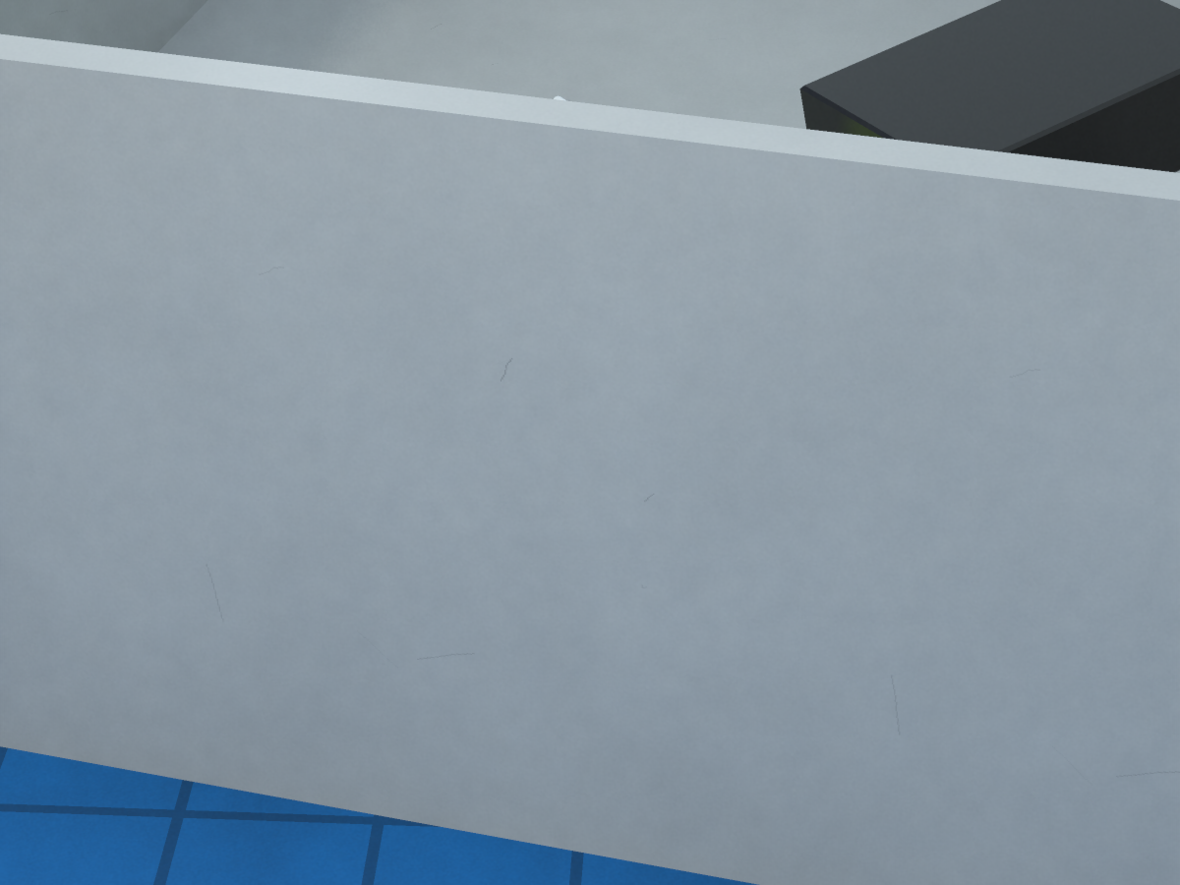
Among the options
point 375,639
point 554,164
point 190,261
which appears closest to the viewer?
point 554,164

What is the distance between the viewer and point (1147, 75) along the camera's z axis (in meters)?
0.55

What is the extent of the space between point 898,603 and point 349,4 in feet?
1.57

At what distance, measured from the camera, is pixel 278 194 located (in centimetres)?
48.2

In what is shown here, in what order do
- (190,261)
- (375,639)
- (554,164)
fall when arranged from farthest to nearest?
(375,639)
(190,261)
(554,164)

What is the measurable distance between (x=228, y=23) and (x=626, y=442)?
45.4 cm

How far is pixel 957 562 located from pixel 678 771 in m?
0.08

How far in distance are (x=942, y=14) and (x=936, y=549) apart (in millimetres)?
458

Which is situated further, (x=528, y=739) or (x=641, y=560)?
(x=528, y=739)

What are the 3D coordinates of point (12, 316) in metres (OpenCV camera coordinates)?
(-0.114, -0.025, 0.514)

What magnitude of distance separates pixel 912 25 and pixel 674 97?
10.2cm

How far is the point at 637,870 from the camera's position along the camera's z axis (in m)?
0.55

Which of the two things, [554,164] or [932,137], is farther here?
[932,137]

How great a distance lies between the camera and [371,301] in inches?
19.27

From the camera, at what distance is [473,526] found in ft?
1.68

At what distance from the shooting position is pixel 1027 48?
0.57m

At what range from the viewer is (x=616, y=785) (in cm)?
53.8

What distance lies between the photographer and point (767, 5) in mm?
914

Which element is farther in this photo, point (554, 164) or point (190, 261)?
point (190, 261)

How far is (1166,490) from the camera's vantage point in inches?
18.36

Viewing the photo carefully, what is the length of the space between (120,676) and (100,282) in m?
0.10

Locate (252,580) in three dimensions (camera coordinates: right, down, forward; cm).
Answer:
(-6.9, 2.8, 53.4)

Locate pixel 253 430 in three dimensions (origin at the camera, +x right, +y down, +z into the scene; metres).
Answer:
(-0.067, -0.002, 0.513)
